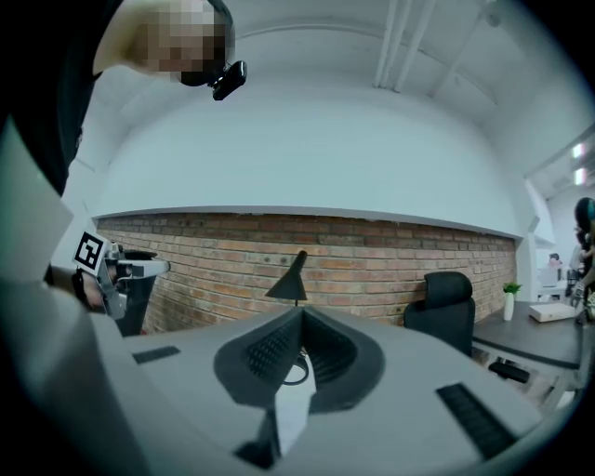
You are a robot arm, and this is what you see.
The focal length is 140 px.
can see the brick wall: yes
